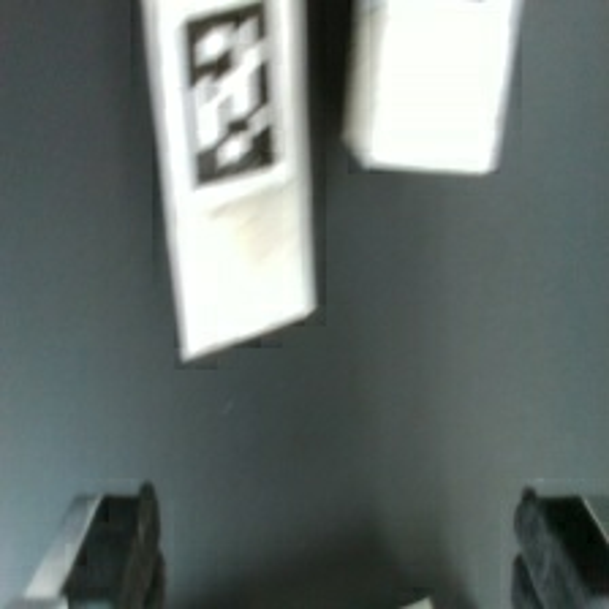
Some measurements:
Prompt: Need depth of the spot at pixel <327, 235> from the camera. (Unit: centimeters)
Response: Approx. 13.5 cm.

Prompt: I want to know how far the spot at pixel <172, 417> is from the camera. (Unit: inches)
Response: Approx. 5.5 in.

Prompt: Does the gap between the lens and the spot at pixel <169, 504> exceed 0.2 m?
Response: No.

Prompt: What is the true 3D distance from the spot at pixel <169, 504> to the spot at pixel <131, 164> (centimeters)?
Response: Approx. 6.4 cm.

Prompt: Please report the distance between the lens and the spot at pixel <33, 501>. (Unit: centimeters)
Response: Approx. 13.9 cm.

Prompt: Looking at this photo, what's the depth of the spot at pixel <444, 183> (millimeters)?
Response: Approx. 137 mm.

